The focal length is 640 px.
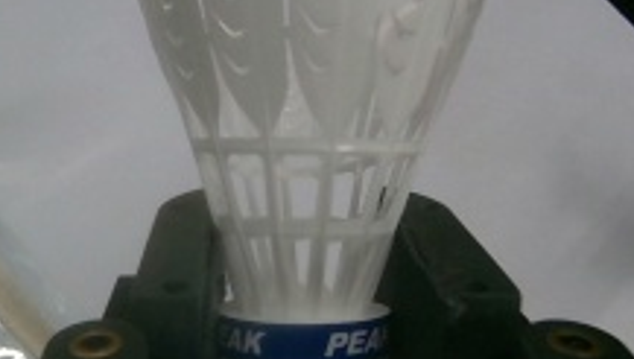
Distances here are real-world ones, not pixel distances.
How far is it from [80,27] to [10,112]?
78 mm

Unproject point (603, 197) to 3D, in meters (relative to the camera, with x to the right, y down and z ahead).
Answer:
(0.214, 0.014, 0.510)

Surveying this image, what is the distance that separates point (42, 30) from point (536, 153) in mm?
366

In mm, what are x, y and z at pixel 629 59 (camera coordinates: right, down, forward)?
(270, -104, 596)

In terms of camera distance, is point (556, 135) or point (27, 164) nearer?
point (27, 164)

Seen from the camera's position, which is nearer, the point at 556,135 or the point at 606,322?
the point at 606,322

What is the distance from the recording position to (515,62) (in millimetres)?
543

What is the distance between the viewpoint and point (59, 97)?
373mm

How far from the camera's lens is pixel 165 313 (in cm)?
7.1

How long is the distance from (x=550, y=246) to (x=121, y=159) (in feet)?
0.996

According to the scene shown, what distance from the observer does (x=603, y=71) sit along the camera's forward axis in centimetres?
57.7

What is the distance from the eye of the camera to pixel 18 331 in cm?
12.6

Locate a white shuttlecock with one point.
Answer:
(305,147)

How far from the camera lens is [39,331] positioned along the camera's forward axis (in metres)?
0.128

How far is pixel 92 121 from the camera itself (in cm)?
37.5

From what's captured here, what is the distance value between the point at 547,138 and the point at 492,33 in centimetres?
10.0

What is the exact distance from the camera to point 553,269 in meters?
0.460
